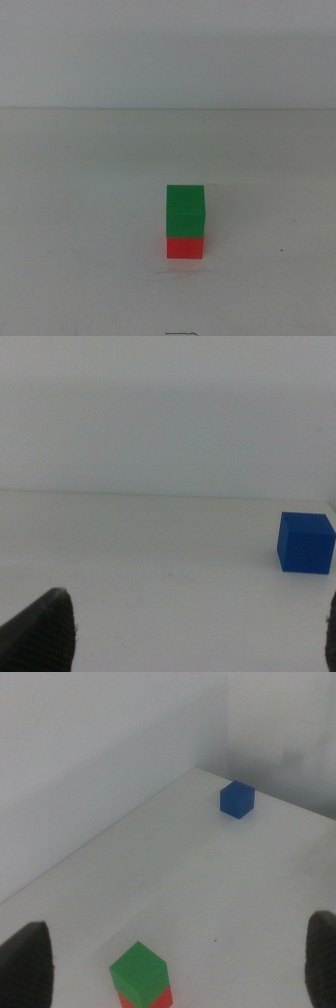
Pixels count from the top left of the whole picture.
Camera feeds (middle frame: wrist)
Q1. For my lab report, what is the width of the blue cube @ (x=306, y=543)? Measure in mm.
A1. 61 millimeters

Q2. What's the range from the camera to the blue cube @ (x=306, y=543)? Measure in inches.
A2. 18.4 inches

